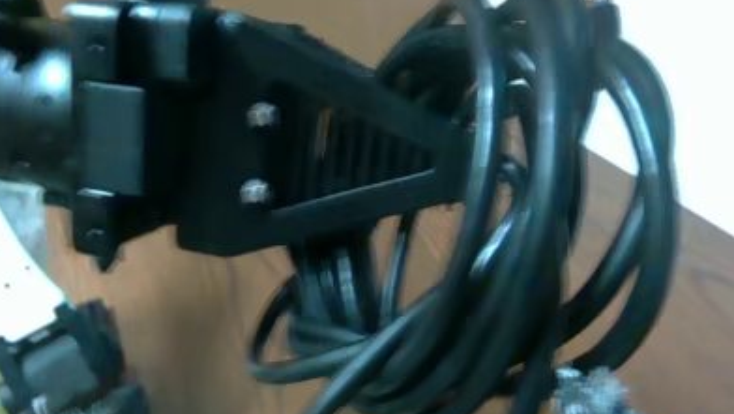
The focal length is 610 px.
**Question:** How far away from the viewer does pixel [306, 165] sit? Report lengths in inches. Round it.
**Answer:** 7in

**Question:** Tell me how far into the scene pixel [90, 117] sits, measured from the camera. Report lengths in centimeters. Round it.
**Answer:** 14cm

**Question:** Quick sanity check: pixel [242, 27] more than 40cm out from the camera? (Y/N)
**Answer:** N

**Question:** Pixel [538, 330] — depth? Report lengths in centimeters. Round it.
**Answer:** 13cm

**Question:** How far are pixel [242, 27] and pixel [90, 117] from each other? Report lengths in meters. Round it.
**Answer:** 0.04m

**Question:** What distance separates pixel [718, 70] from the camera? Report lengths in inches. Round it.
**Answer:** 29in

